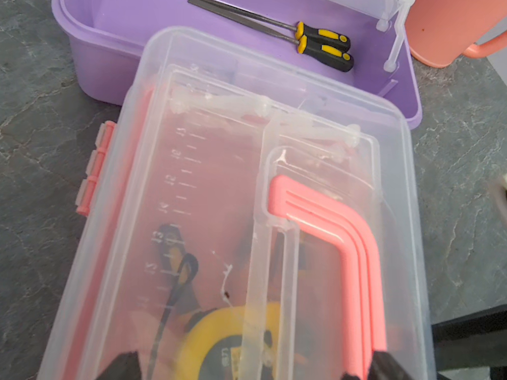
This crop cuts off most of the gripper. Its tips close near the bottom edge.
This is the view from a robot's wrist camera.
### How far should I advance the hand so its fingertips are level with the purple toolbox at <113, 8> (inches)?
10.5 inches

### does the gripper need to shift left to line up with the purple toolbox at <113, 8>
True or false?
true

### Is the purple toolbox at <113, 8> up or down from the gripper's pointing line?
up

